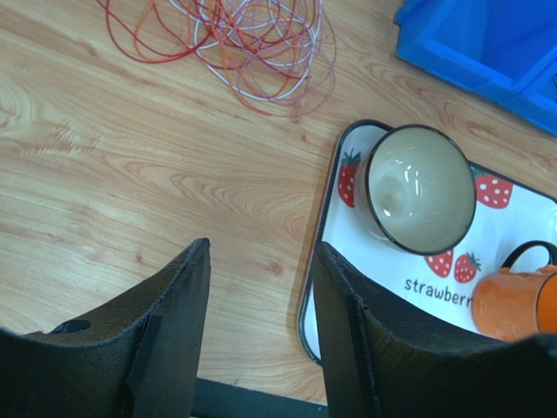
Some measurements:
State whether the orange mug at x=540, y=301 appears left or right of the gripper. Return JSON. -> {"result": "right"}
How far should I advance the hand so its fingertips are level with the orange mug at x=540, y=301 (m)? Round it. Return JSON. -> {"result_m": 0.11}
